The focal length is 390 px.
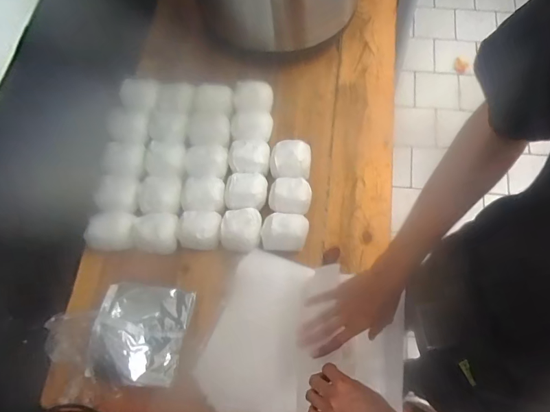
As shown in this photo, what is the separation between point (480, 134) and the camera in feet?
1.341

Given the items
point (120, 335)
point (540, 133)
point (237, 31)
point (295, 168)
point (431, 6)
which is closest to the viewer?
point (540, 133)

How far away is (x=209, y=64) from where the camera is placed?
100.3 centimetres

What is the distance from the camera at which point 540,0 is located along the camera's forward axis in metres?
0.329

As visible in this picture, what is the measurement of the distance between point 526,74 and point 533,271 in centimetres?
21.0

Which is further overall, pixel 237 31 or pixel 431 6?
pixel 431 6

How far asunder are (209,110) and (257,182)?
0.193m

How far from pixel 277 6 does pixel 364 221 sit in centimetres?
42.5

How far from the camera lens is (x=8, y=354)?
0.665m

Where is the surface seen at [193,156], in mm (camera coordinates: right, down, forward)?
(-157, -95, 811)

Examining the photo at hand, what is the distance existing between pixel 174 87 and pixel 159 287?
405 millimetres

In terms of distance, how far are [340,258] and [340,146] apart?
25.1 centimetres

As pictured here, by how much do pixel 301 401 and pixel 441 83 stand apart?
1448mm

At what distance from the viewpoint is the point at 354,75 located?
34.54 inches

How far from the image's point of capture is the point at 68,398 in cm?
65.4

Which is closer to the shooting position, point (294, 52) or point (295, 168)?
point (295, 168)

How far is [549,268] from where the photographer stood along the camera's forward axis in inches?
15.46

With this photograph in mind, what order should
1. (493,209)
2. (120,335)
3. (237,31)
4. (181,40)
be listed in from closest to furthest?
1. (493,209)
2. (120,335)
3. (237,31)
4. (181,40)

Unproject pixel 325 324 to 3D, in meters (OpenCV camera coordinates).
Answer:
(0.081, 0.190, 0.599)

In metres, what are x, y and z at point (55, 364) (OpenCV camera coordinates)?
(-0.355, 0.262, 0.666)

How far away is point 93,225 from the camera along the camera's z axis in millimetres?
779

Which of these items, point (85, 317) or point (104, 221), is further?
point (104, 221)

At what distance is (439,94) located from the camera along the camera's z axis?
1594 mm
